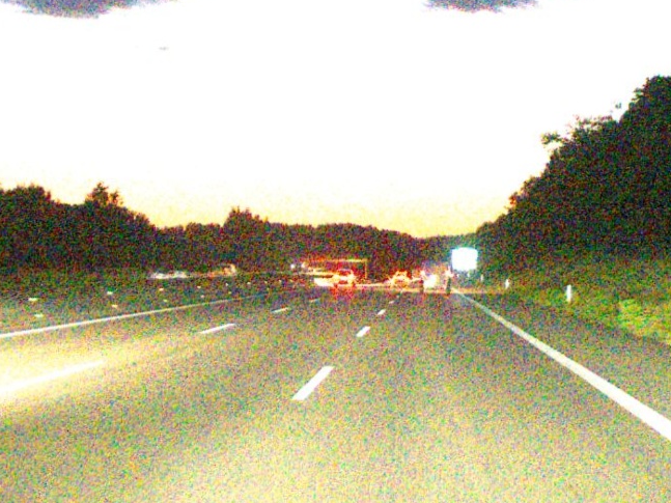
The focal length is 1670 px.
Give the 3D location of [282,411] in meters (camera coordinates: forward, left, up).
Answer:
(17.98, 0.56, -1.63)

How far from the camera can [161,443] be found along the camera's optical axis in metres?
14.5

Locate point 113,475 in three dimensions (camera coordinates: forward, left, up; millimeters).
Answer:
(12337, 1607, -1551)

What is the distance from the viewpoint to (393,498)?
11.2 m

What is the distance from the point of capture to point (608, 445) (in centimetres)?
1461

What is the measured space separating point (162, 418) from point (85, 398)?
2334 millimetres

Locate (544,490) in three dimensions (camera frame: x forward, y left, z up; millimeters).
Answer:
(11660, -1467, -1593)

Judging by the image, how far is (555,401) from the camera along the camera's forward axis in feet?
63.6

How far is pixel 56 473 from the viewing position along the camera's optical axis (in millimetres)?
12395

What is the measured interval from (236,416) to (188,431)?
1.47m

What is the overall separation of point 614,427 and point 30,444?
222 inches

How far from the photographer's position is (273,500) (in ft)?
36.2

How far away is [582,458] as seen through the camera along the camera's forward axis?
13578mm

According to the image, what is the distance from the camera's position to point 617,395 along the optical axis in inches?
813

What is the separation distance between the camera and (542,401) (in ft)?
63.6
